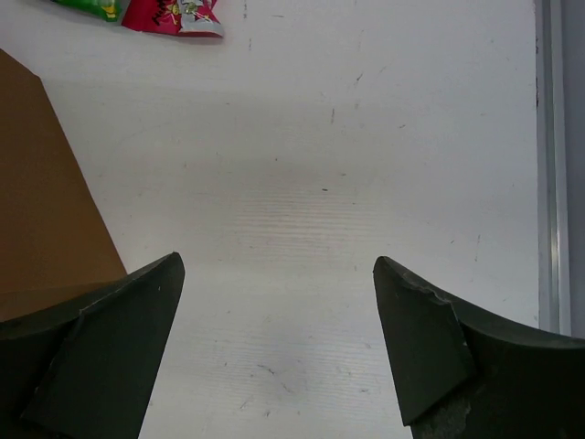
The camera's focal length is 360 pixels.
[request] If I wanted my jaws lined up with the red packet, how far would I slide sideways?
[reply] That's 0.104 m to the left.
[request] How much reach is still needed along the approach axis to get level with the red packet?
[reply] 0.269 m in the pointing direction.
